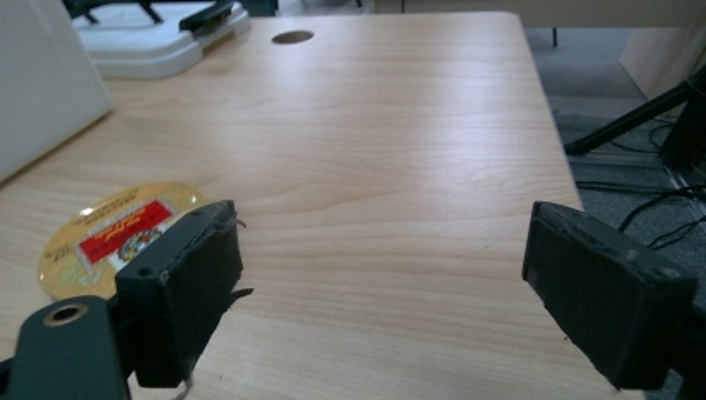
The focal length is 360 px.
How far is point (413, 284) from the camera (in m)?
0.151
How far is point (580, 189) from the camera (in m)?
1.122
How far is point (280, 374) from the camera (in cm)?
12.7
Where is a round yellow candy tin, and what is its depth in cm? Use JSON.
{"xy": [110, 230], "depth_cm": 15.9}
